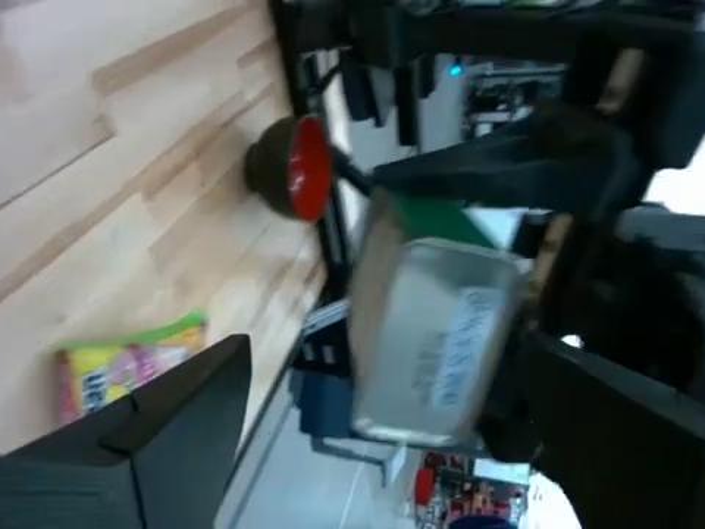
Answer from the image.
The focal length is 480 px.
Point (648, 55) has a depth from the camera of 15.3 centimeters.
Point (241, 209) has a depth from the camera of 50.5 centimeters.
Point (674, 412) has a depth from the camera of 6.8 centimeters.
